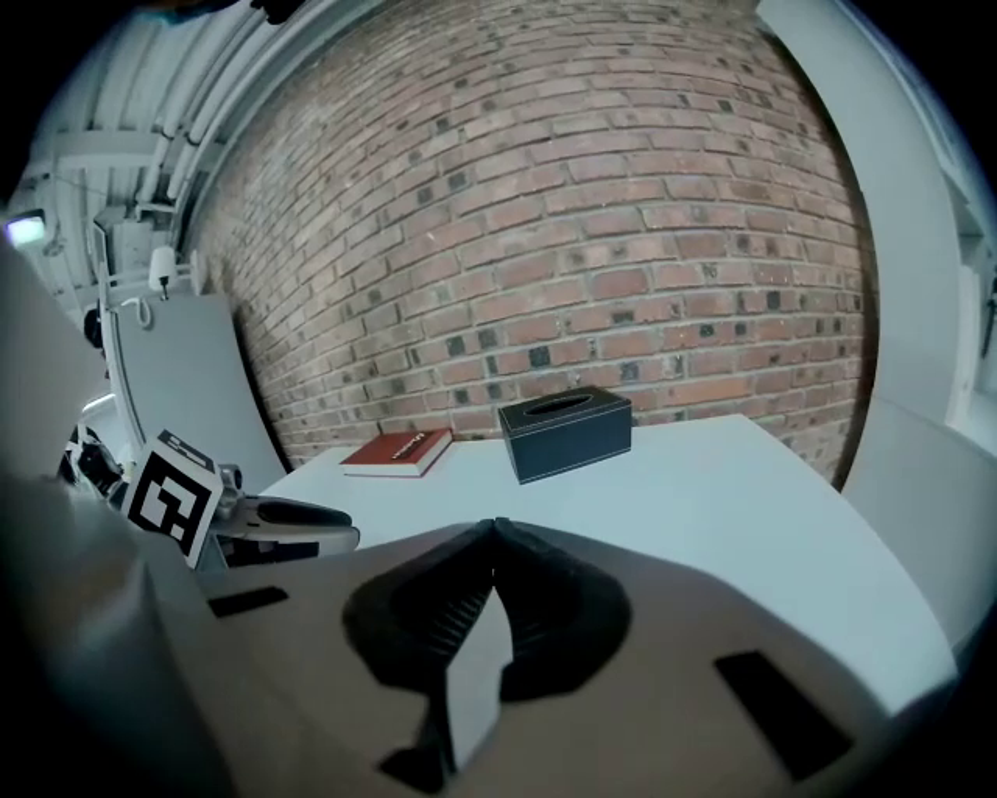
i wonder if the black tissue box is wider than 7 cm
yep
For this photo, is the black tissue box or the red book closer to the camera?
black tissue box
